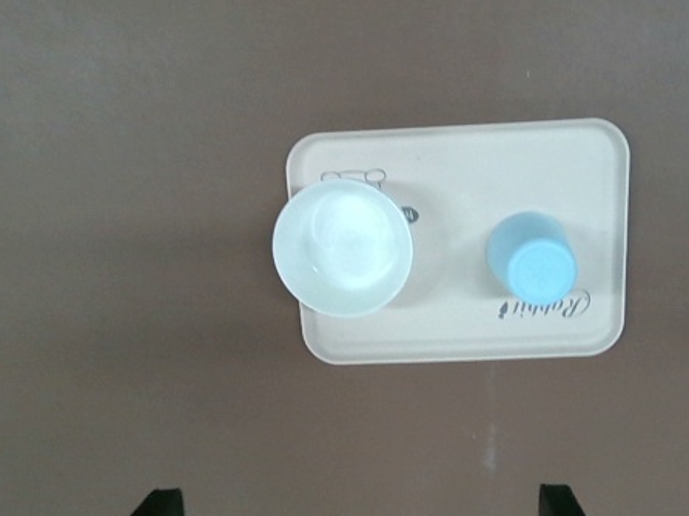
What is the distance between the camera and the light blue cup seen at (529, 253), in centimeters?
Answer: I'd estimate 46.8 cm.
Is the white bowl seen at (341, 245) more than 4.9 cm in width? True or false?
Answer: true
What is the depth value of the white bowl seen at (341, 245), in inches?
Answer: Depth: 21.6 in.
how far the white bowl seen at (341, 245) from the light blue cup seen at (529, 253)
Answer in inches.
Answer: Close to 6.9 in.
